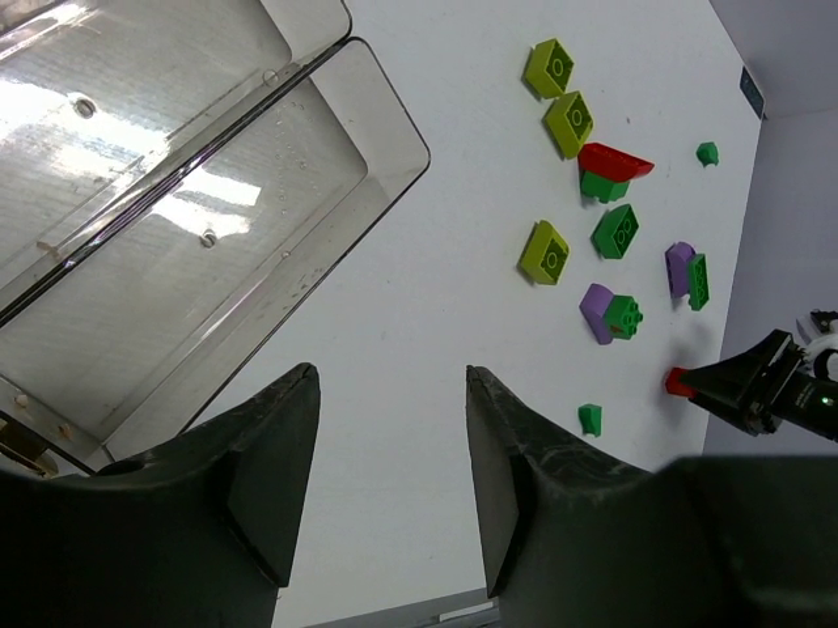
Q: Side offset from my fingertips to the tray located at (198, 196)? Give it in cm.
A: 10.7 centimetres to the left.
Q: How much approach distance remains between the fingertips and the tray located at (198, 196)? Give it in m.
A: 0.138 metres.
